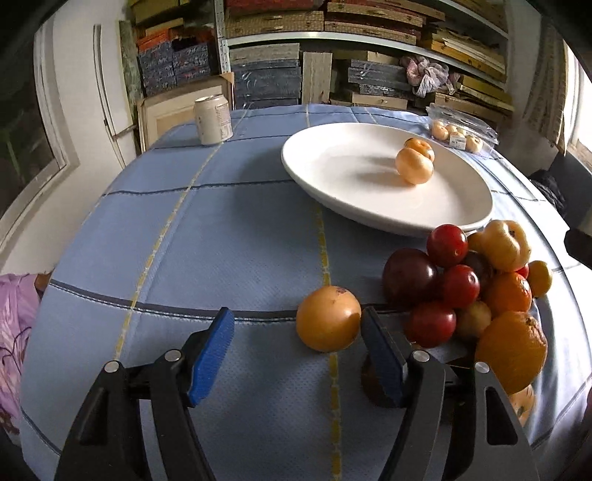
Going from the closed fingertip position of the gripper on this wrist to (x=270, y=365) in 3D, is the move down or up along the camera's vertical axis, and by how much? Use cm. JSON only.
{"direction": "down", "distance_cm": 3.3}

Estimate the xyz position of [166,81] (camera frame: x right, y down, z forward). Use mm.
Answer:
(-834, -1082, 959)

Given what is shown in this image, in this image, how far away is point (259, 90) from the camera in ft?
3.474

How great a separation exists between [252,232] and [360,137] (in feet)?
0.767

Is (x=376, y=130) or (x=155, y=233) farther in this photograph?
(x=376, y=130)

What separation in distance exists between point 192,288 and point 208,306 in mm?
23

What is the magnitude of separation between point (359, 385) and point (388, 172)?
24.3 centimetres

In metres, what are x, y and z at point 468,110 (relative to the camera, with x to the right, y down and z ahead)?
(1.036, -0.858, 0.878)

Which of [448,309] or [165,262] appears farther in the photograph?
[165,262]

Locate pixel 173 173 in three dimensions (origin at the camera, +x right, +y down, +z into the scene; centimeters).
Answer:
(-18.4, -11.6, 28.7)

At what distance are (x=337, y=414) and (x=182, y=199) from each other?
10.27 inches

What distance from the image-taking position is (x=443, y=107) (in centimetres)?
38.0

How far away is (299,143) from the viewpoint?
10.20 inches

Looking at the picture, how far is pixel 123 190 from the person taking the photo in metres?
0.261

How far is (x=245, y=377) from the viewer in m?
0.118

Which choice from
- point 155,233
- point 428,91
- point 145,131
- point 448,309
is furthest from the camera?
point 145,131

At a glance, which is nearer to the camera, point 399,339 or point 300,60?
point 399,339

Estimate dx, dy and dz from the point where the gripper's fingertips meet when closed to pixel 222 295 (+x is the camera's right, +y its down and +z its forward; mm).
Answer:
(-54, -3, 27)

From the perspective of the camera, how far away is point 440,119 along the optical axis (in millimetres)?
380

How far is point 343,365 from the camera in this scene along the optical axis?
122 millimetres

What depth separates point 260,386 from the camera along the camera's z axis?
0.377ft

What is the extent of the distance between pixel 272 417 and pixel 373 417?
0.187 ft

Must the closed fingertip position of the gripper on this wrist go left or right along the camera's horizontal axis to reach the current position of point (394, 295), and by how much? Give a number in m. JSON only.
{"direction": "right", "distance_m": 0.062}

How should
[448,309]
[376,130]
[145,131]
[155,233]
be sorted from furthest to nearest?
[145,131]
[376,130]
[155,233]
[448,309]

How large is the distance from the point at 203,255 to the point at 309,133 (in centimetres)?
21.0

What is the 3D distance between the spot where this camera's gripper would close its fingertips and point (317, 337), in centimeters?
2.3

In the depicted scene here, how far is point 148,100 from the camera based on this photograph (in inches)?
37.21
